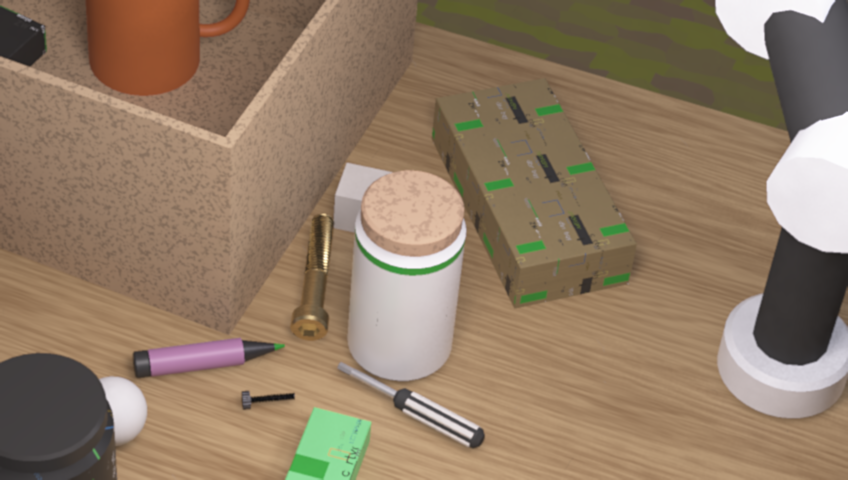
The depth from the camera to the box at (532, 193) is 1.4 m.
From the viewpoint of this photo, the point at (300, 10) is 1.6 m away.
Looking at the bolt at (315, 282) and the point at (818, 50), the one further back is the bolt at (315, 282).
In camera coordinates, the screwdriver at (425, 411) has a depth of 1.3 m.
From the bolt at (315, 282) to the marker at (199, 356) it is 0.1 m.
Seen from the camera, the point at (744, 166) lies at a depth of 1.5 m.
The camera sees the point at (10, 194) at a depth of 1.4 m.
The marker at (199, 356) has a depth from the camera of 1.4 m.
